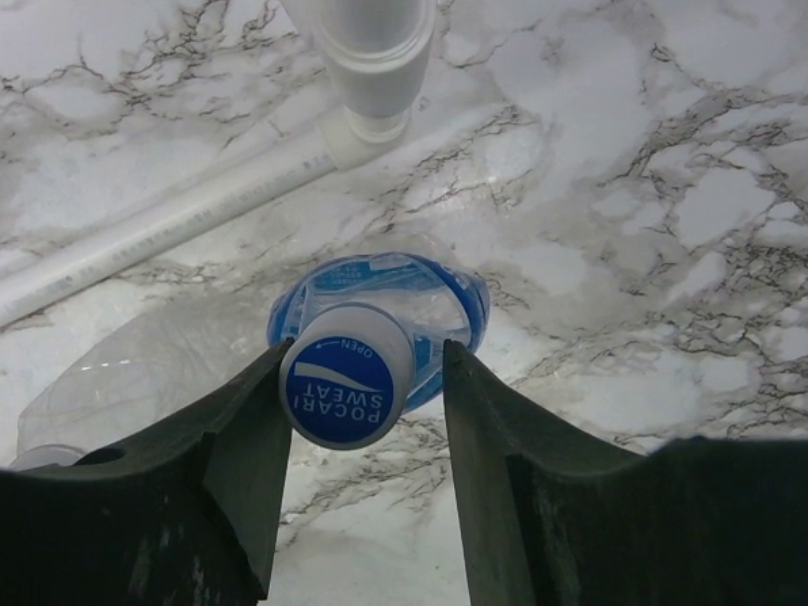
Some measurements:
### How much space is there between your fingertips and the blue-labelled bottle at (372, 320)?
0.019 m

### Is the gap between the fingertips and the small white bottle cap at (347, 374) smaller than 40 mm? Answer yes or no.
Yes

